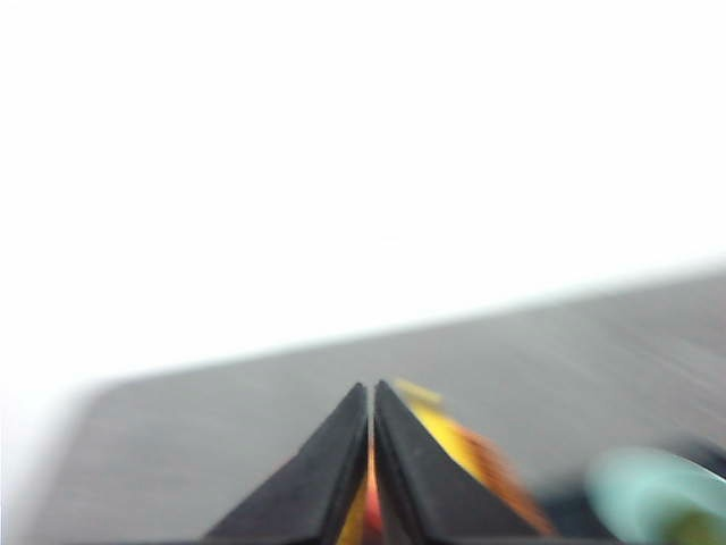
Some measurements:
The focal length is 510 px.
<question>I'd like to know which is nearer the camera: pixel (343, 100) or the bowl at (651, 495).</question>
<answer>bowl at (651, 495)</answer>
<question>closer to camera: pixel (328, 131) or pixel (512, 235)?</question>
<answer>pixel (328, 131)</answer>
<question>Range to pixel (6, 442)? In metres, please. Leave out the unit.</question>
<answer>0.702</answer>
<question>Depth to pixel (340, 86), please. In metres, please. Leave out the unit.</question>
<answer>0.689</answer>
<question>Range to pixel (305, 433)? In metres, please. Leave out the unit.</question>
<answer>0.614</answer>
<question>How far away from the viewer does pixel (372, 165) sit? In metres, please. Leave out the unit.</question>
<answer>0.737</answer>
